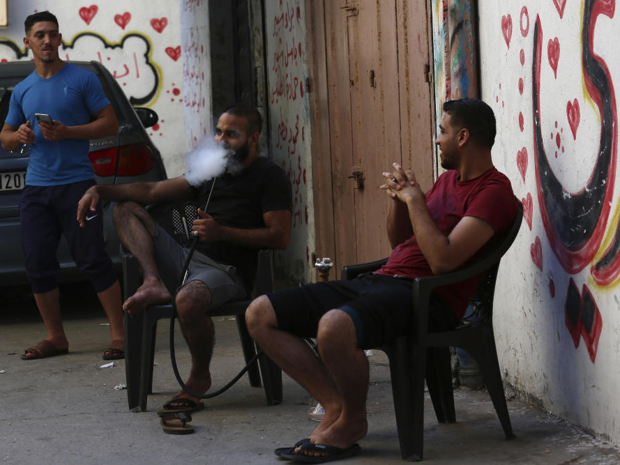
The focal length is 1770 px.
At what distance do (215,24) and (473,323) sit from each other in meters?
11.9

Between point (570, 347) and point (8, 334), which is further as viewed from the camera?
point (8, 334)

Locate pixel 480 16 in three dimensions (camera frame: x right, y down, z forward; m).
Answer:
(0.82, -1.04, 8.53)

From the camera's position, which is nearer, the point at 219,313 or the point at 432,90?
the point at 219,313

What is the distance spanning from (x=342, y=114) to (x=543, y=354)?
18.5ft

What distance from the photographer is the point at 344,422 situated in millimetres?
6548

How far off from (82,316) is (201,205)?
5113 millimetres

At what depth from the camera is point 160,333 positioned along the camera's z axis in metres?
12.3

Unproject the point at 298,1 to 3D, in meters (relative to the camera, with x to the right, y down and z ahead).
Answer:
(-0.09, -1.88, 14.34)

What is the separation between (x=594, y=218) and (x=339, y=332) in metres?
1.01

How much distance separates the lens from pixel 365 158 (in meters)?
12.0

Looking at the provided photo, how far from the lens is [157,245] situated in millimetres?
8493

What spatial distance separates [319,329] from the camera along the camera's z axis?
641cm

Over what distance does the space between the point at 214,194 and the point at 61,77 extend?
2.23 metres

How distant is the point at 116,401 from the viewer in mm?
8640

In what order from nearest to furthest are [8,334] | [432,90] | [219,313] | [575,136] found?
[575,136], [219,313], [432,90], [8,334]

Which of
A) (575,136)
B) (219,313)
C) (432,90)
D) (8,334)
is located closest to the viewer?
(575,136)

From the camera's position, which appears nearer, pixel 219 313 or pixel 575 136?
pixel 575 136

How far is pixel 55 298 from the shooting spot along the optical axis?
1089 centimetres

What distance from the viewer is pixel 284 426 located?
7.64m

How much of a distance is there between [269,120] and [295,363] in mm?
10700

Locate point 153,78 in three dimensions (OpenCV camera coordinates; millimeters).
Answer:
(-1955, -1920, 21999)

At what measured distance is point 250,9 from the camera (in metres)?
17.8
